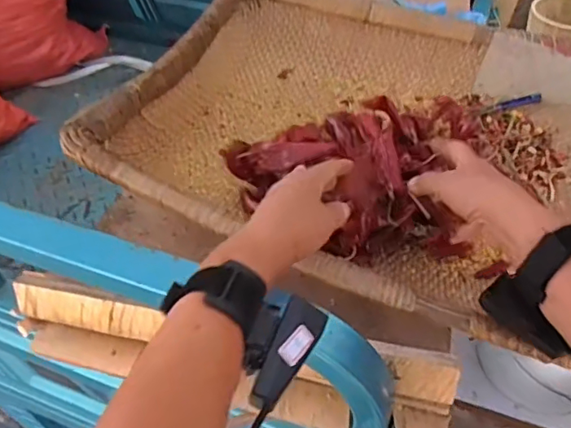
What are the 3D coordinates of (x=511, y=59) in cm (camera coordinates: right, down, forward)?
(36.6, -25.0, 84.4)

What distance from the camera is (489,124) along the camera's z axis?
748 mm

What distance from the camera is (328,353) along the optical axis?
422 millimetres

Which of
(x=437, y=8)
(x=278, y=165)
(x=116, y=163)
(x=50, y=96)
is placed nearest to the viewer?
(x=116, y=163)

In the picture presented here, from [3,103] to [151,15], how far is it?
0.538m

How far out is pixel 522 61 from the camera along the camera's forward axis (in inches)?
33.11

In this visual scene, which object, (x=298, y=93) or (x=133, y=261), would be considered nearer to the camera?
(x=133, y=261)

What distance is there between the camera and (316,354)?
16.46 inches

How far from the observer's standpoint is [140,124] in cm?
66.7

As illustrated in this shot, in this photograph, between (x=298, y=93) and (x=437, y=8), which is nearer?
(x=298, y=93)

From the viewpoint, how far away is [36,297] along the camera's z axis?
55.4 centimetres

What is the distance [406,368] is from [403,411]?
5.8cm

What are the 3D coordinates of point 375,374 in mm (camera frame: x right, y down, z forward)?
(73, 131, 443)

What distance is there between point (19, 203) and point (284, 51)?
0.652 metres

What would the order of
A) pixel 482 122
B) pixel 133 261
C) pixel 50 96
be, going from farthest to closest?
pixel 50 96 → pixel 482 122 → pixel 133 261

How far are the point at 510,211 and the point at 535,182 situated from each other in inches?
11.26

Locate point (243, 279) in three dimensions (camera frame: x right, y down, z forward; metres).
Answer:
(-0.026, 0.041, 0.335)

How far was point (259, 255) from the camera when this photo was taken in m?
0.356

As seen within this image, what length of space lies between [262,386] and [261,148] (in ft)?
1.106

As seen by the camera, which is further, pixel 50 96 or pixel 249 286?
pixel 50 96

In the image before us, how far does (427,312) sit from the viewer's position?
468mm

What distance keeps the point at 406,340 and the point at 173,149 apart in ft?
1.292

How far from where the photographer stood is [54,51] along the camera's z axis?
4.686 feet
